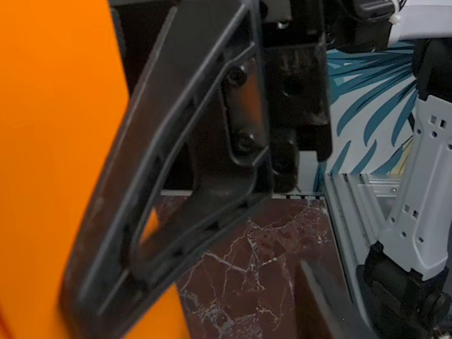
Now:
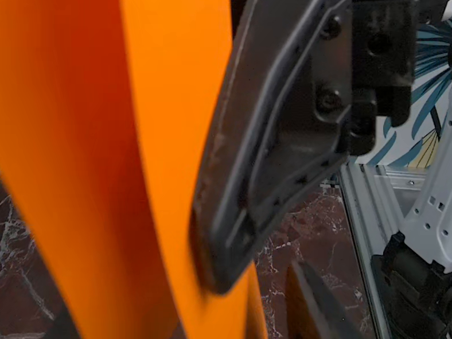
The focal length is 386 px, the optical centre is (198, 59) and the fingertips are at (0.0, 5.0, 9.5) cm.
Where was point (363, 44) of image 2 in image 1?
[280, 86]
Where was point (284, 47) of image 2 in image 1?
[175, 104]
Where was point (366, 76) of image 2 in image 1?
[285, 116]
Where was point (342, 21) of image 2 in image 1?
[247, 69]
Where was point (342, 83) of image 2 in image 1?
[258, 126]
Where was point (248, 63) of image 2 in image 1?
[139, 123]
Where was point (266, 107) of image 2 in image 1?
[153, 165]
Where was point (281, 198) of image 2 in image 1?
[185, 248]
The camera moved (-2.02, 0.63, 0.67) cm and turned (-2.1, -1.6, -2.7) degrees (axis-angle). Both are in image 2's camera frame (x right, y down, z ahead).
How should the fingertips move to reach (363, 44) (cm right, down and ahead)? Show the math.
In image 1: (280, 86)
Lens distortion: small
Without the rotation = (280, 86) rotated by (2.1, 1.6, 2.7) degrees = (290, 76)
Disparity in x = 290 − 363 = -73 px
Pixels from centre = 290 − 198 = 92 px
Depth = (focal length × move right − pixels from centre × move ahead) ÷ disparity = (386 × (-2.02) − 92 × 0.67) ÷ (-73) = (-779.72 − 61.64) ÷ (-73) = -841.36 ÷ (-73) = 11.5 cm
Right of the camera = (x − centre x) × depth ÷ focal length = (363 − 198) × 11.5 ÷ 386 = 4.9 cm
Down from the camera = (y − centre y) × depth ÷ focal length = (44 − 59) × 11.5 ÷ 386 = -0.4 cm
Offset = (right, down, depth) − fingertips = (4.9, -0.4, 11.5) − (0.0, 5.0, 9.5) = (4.9, -5.4, 2.0) cm
Between the fingers? no
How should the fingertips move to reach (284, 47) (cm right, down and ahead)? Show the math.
In image 1: (175, 104)
Lens distortion: small
Without the rotation = (175, 104) rotated by (2.1, 1.6, 2.7) degrees = (184, 89)
Disparity in x = 184 − 284 = -100 px
Pixels from centre = 184 − 198 = -14 px
Depth = (focal length × move right − pixels from centre × move ahead) ÷ disparity = (386 × (-2.02) − (-14) × 0.67) ÷ (-100) = (-779.72 − (-9.38)) ÷ (-100) = -770.34 ÷ (-100) = 7.7 cm
Right of the camera = (x − centre x) × depth ÷ focal length = (284 − 198) × 7.7 ÷ 386 = 1.7 cm
Down from the camera = (y − centre y) × depth ÷ focal length = (47 − 59) × 7.7 ÷ 386 = -0.2 cm
Offset = (right, down, depth) − fingertips = (1.7, -0.2, 7.7) − (0.0, 5.0, 9.5) = (1.7, -5.2, -1.8) cm
Between the fingers? no
